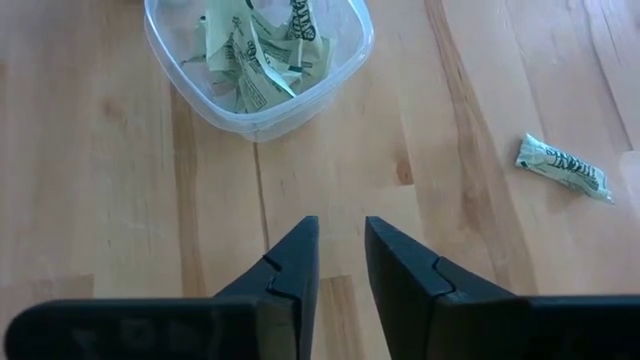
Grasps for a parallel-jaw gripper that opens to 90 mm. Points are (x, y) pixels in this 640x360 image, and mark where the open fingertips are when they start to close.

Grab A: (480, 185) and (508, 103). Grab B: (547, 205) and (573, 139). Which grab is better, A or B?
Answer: B

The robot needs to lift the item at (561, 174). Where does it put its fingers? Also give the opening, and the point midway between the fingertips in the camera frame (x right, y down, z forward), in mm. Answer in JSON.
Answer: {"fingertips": [[551, 199], [569, 145]], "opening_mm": 38, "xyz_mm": [145, -5, 192]}

